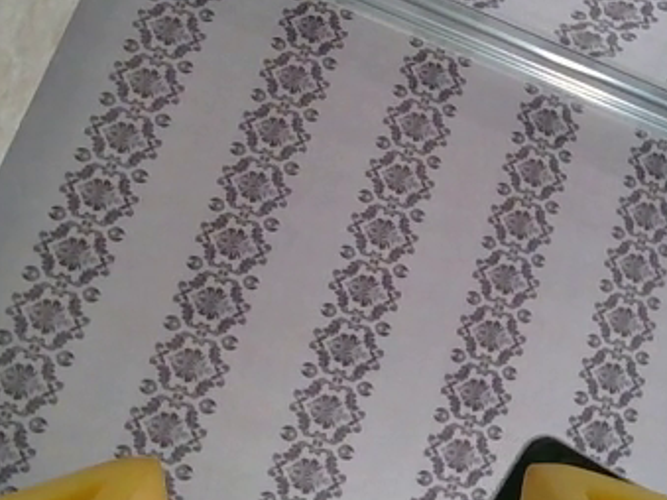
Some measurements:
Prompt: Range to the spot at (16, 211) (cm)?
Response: 69.9cm.

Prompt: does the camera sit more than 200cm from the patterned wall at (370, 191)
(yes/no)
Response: No.

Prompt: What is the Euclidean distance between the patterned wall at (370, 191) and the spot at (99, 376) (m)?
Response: 0.309m.

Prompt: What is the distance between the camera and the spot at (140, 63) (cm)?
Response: 74.9cm.

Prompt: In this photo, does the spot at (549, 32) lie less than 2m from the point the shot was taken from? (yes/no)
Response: Yes.

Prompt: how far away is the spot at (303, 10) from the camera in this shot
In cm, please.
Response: 79.2cm.

